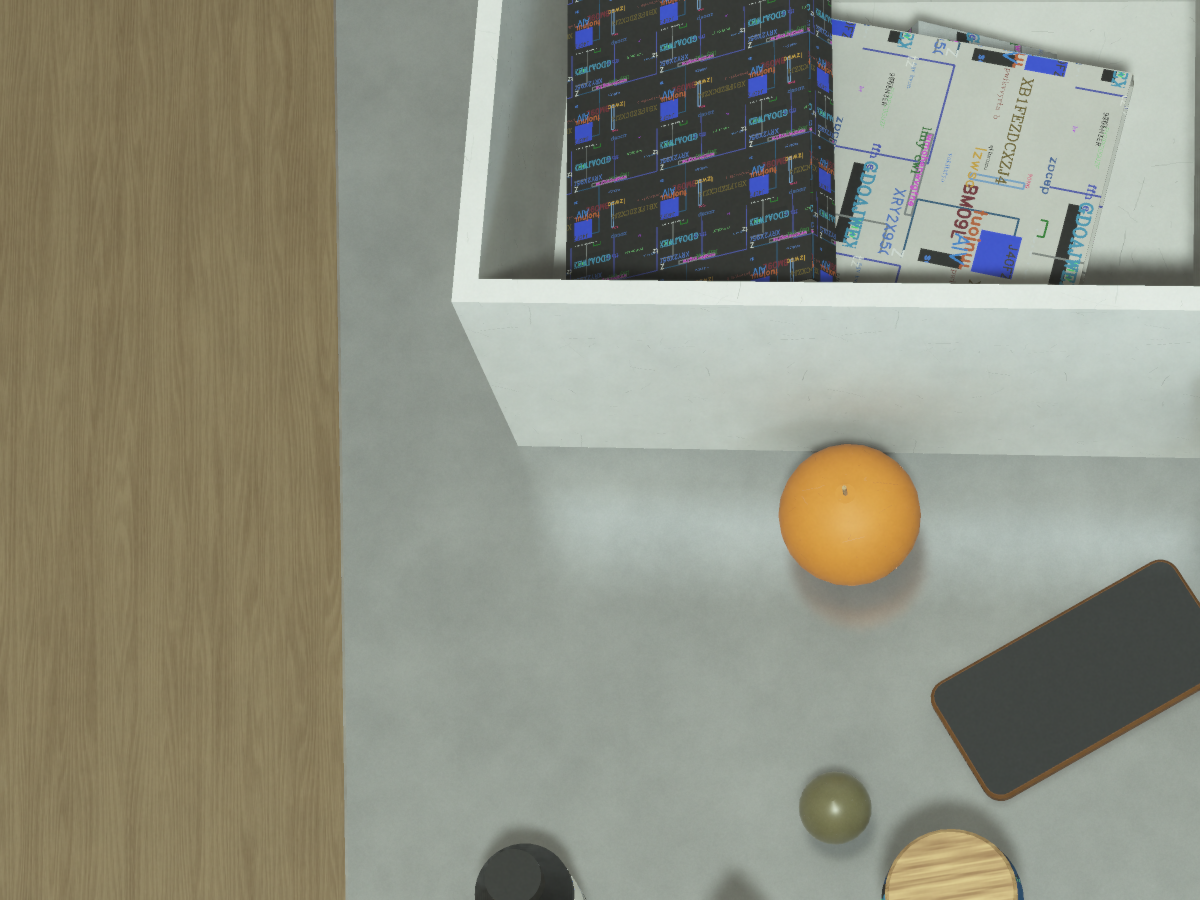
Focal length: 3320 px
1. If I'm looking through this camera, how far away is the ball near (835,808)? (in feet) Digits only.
5.9
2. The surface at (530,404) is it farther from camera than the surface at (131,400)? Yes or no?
no
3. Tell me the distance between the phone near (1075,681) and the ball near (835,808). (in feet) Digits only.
0.5
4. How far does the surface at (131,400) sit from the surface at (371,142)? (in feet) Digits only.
2.8
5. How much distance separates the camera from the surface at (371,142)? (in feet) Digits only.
6.6
